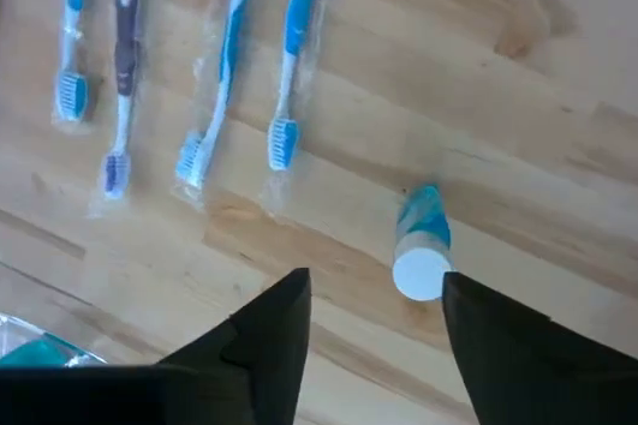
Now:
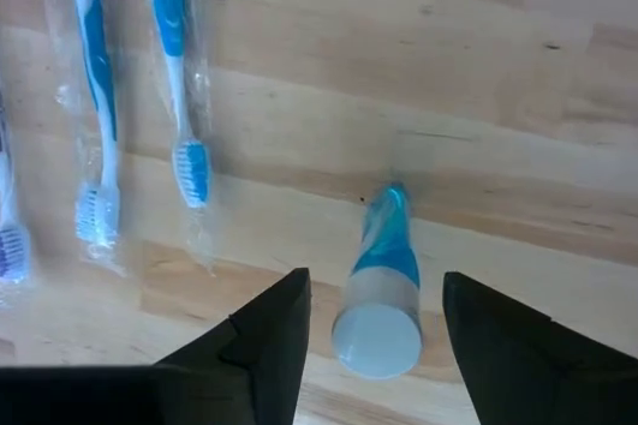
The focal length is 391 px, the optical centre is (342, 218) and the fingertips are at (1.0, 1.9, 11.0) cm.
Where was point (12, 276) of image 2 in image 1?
[114, 194]
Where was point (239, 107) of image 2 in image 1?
[329, 103]
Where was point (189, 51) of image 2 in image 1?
[303, 53]
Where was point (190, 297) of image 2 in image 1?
[247, 240]
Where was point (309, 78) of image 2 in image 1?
[386, 93]
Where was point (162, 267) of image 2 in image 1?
[230, 212]
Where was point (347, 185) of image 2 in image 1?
[395, 178]
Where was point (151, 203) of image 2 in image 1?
[236, 160]
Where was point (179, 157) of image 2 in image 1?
[276, 130]
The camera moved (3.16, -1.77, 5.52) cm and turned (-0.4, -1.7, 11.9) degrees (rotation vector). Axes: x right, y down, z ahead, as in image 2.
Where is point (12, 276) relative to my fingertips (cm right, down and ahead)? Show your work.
Match in image 1: (114, 194)
Lens distortion: small
With the camera's turn undone = (114, 194) rotated by (0.4, 1.7, -11.9) degrees = (129, 237)
Parallax in x = 129 - 12 = 117 px
Pixels from centre = 129 - 342 = -213 px
Depth = (focal length · move right - pixels from centre · move ahead) / parallax = (391 · 3.16 - (-213) · 5.52) / 117 = (1235.56 - (-1175.76)) / 117 = 2411.32 / 117 = 20.6 cm
Right of the camera ≈ -17.6 cm
Down from the camera ≈ 3.1 cm
From the fingertips = (right, down, depth) - fingertips = (-17.6, 3.1, 20.6) - (1.0, 1.9, 11.0) = (-18.6, 1.2, 9.6) cm
Is that point where the fingertips would close? no
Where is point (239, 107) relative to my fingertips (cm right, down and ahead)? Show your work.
Match in image 1: (329, 103)
Lens distortion: small
With the camera's turn undone = (329, 103) rotated by (0.4, 1.7, -11.9) degrees = (317, 104)
Parallax in x = 317 - 239 = 78 px
Pixels from centre = 317 - 342 = -25 px
Depth = (focal length · move right - pixels from centre · move ahead) / parallax = (391 · 3.16 - (-25) · 5.52) / 78 = (1235.56 - (-138)) / 78 = 1373.56 / 78 = 17.6 cm
Right of the camera = (x - centre x) · depth / focal length = (239 - 342) · 17.6 / 391 = -4.6 cm
Down from the camera = (y - centre y) · depth / focal length = (107 - 218) · 17.6 / 391 = -5.0 cm
From the fingertips = (right, down, depth) - fingertips = (-4.6, -5.0, 17.6) - (1.0, 1.9, 11.0) = (-5.6, -6.9, 6.6) cm
Is that point where the fingertips would close? no
